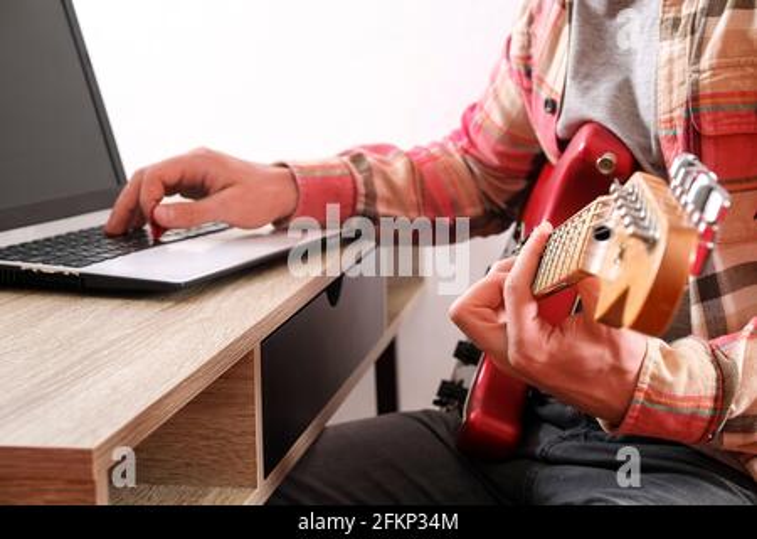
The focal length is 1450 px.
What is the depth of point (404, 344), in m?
2.532
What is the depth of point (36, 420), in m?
1.233
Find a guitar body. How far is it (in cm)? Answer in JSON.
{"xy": [552, 208], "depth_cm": 175.7}
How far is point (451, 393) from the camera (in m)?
1.934
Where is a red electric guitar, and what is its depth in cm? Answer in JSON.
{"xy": [609, 250], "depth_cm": 126.6}
